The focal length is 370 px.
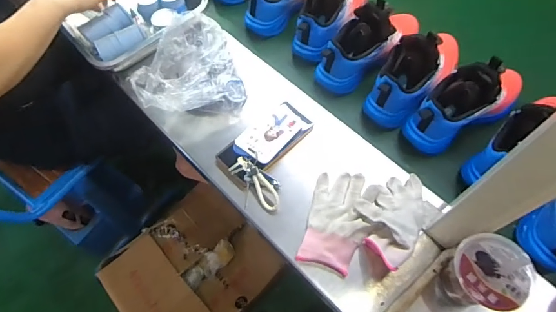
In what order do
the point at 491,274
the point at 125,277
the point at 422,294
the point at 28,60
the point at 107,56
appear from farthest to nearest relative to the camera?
the point at 125,277
the point at 107,56
the point at 28,60
the point at 422,294
the point at 491,274

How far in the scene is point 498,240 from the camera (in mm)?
453

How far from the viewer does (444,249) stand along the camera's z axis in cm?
54.3

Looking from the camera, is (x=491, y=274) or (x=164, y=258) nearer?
(x=491, y=274)

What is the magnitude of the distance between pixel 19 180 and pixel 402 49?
894mm

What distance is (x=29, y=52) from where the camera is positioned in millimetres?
587

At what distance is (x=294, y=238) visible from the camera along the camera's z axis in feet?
1.801

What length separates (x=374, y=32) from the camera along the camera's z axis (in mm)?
634

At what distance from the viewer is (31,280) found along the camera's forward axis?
4.383 ft

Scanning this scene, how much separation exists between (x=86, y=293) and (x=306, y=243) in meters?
0.861

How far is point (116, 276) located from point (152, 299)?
4.40 inches

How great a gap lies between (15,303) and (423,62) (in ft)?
4.961

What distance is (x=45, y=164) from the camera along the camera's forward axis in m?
0.882

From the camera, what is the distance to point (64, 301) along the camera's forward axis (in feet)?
4.289

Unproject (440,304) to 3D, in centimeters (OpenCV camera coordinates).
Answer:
(23.0, 21.0, 51.7)

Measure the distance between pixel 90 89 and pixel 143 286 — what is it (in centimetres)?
53.7

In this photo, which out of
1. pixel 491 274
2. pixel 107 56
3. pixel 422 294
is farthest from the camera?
pixel 107 56

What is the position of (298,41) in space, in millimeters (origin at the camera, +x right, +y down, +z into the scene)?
(40, -223, 711)

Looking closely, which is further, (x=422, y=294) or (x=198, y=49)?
(x=198, y=49)

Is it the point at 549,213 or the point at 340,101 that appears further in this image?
the point at 340,101

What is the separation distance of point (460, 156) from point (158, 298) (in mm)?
802

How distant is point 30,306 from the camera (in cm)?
128.5

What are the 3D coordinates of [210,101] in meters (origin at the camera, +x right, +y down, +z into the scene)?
(-0.116, -0.094, 0.625)
